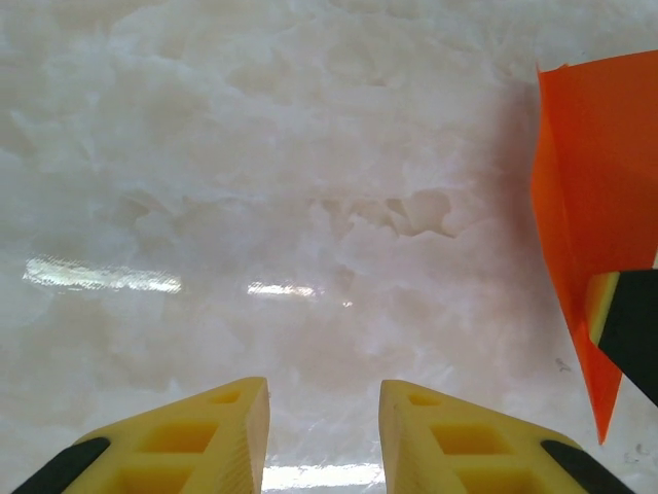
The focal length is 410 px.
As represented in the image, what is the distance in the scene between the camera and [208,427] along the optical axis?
0.071 meters

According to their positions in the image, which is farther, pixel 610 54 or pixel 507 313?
pixel 610 54

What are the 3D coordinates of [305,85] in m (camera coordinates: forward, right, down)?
(0.215, -0.009, -0.088)

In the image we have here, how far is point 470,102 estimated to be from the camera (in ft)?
0.788

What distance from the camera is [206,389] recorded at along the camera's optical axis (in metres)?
0.194

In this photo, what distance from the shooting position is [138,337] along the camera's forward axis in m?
0.188

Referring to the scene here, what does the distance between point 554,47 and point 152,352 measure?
300 millimetres

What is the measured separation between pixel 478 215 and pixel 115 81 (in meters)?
0.205

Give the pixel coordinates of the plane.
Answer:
[596, 207]

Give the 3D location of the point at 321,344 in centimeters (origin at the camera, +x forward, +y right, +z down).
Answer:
(20.9, -0.1, 4.8)

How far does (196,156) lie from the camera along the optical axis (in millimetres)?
199

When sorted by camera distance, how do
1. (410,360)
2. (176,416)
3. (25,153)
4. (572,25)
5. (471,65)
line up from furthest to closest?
1. (572,25)
2. (471,65)
3. (410,360)
4. (25,153)
5. (176,416)

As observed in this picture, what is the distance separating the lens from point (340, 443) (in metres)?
0.209

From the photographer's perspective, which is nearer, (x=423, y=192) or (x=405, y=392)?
(x=405, y=392)

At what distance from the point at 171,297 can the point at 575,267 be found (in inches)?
7.58

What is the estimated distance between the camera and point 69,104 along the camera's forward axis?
0.610 ft

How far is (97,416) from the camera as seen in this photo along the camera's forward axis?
0.182 meters
